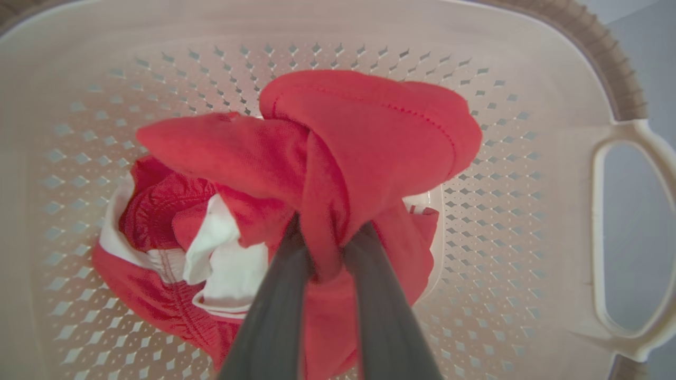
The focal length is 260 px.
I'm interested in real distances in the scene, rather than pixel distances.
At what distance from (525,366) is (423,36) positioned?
8.07 inches

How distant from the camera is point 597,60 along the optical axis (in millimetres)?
113

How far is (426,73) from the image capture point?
0.506 ft

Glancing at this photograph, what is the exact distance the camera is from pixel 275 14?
11.2 cm

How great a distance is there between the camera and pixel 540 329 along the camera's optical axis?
15.7 centimetres

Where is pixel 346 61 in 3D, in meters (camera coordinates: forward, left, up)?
(0.148, -0.004, 0.069)

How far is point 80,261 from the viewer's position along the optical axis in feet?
0.448

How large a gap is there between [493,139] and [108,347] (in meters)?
0.283

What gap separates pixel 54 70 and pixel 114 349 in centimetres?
15.9

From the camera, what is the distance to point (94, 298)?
0.143 meters

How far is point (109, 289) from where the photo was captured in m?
0.156

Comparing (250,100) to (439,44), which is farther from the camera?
(250,100)

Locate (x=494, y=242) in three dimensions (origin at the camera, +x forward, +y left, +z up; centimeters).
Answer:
(19.7, -12.1, -4.7)

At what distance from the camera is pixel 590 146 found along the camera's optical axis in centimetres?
13.3

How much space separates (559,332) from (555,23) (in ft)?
0.551

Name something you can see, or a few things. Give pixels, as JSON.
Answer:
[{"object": "white handle", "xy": [628, 159]}]

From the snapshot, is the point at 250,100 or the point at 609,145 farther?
the point at 250,100
